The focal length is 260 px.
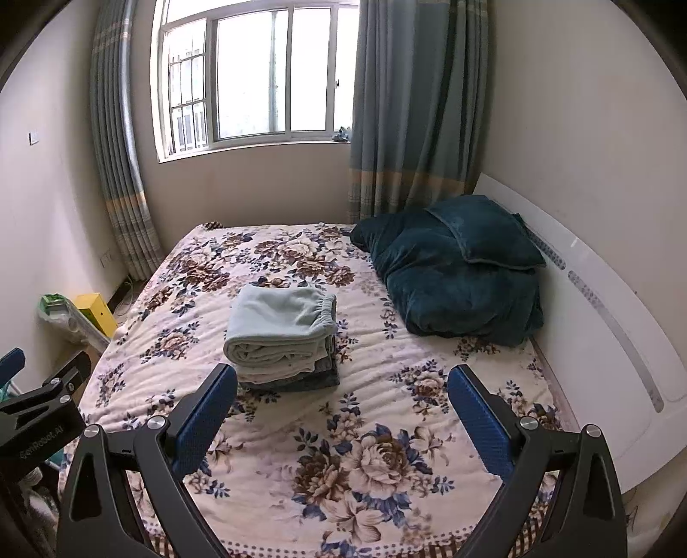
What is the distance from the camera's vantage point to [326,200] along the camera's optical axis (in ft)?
6.009

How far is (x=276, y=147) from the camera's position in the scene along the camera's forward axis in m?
1.593

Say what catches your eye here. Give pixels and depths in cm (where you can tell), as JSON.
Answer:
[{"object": "white headboard", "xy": [610, 326]}, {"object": "pale green pants", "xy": [281, 329], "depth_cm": 64.9}, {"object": "floral bedspread", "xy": [378, 468], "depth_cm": 57.9}, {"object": "dark teal pillow", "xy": [481, 241], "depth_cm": 93.1}, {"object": "teal blanket", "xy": [455, 296], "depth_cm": 89.7}]

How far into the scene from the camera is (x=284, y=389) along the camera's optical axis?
0.746 metres

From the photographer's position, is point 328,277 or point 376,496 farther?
point 328,277

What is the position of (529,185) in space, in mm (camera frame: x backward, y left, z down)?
(-1062, -991, -552)

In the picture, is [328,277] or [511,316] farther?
[328,277]

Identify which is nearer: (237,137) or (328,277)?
(328,277)

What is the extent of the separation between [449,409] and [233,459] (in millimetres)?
652

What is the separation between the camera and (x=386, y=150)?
1.469m

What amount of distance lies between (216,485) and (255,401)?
295 millimetres

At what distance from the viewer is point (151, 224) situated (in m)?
1.692

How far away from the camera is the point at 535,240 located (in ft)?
3.366

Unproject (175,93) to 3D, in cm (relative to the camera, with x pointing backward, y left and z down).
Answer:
(-130.0, 128.7, -151.8)

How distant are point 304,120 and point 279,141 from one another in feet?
0.770

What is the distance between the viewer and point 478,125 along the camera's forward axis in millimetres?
1324

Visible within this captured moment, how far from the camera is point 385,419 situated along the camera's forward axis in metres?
0.700

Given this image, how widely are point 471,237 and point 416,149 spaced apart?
34.43 inches
